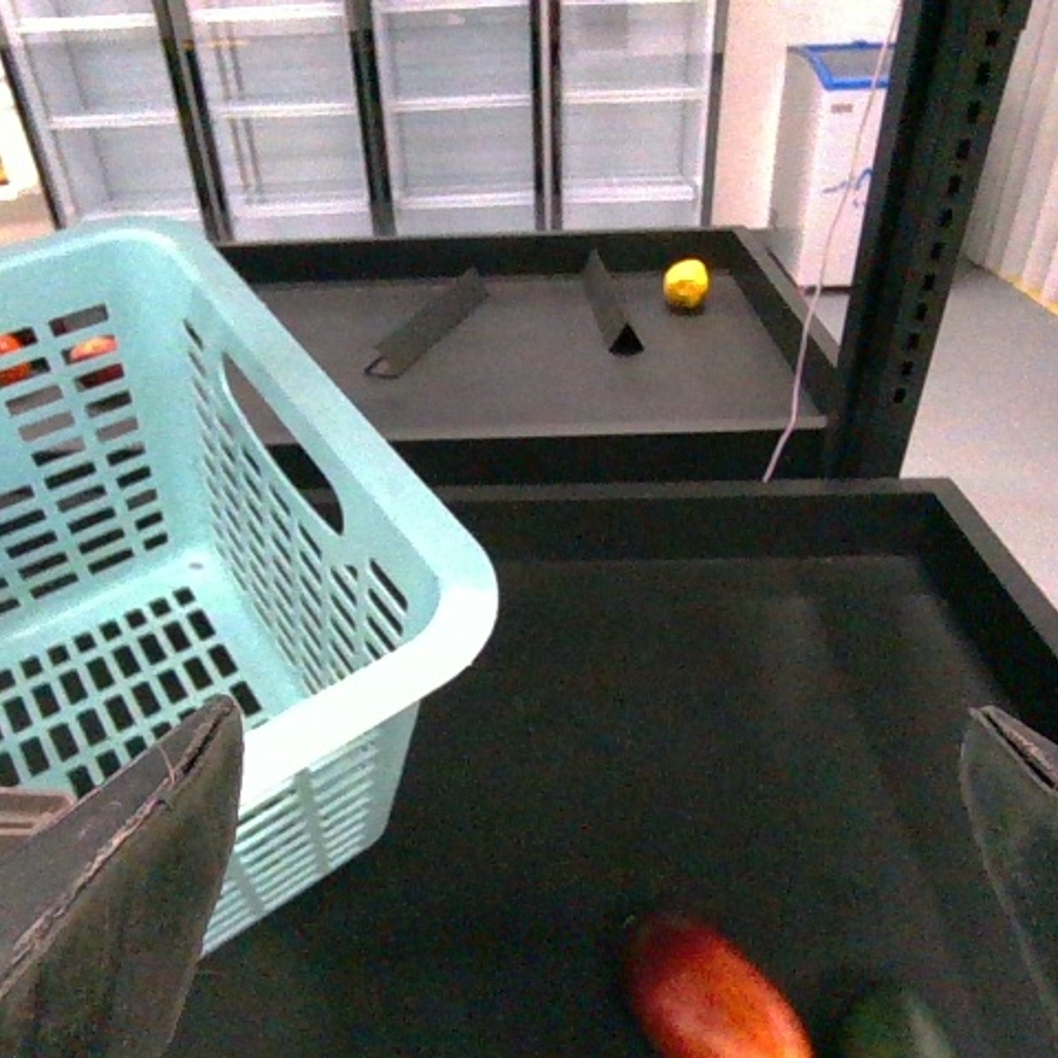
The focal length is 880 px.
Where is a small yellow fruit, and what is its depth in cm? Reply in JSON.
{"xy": [684, 285], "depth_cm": 130.5}
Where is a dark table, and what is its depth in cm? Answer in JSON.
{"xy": [750, 664], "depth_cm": 69.6}
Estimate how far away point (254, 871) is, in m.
0.285
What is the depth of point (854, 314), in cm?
77.7
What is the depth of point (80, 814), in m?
0.077
